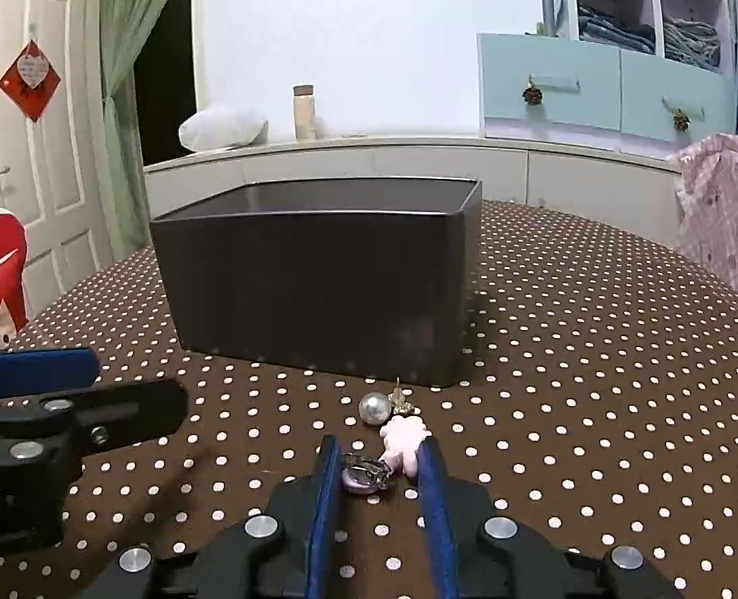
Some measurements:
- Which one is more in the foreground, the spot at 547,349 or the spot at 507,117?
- The spot at 547,349, by the look of it.
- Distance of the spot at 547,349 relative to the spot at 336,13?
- approx 1514 millimeters
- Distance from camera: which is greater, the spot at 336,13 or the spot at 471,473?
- The spot at 336,13 sits farther back.
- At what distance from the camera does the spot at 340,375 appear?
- I'd say 170 millimeters.
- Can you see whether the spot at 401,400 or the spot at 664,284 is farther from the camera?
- Farther: the spot at 664,284
